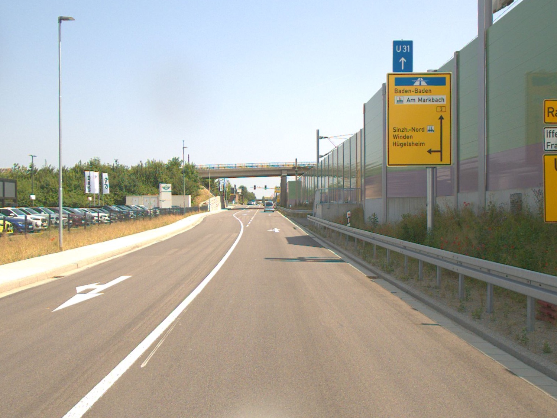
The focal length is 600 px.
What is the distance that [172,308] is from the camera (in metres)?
9.44

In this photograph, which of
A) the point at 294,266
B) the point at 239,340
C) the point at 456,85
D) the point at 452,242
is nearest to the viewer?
the point at 239,340

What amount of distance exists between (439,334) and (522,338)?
1.07 meters

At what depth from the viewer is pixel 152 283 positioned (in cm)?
1280

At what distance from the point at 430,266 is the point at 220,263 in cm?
613

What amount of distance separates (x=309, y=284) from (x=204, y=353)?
247 inches

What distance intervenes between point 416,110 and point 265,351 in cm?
1230

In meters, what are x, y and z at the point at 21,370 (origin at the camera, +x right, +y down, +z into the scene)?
(-2.57, 1.54, 5.98)

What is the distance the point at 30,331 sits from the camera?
8022 mm

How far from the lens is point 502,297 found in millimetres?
10468

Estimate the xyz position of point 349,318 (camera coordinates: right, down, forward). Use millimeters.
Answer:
(1054, 1543, 8906)

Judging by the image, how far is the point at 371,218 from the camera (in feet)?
93.4

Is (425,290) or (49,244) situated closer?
(425,290)

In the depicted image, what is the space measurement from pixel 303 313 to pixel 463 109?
12993mm

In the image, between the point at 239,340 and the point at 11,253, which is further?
the point at 11,253

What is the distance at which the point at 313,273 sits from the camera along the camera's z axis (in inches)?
583

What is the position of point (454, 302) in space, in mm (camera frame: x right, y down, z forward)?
(2942, 1492, 10036)

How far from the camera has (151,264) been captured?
57.2 feet

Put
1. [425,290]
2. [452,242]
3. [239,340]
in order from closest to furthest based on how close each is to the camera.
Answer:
1. [239,340]
2. [425,290]
3. [452,242]

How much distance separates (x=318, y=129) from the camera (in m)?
72.9

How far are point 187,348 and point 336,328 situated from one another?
2.22 metres

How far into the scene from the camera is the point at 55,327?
8.23m

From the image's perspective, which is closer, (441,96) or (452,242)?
(452,242)
